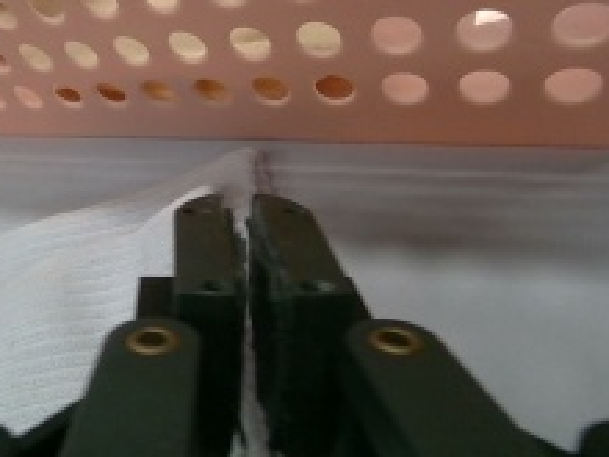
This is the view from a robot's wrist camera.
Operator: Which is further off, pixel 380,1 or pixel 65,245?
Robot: pixel 65,245
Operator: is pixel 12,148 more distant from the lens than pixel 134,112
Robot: yes
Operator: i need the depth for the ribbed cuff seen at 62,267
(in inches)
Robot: about 5.8 inches
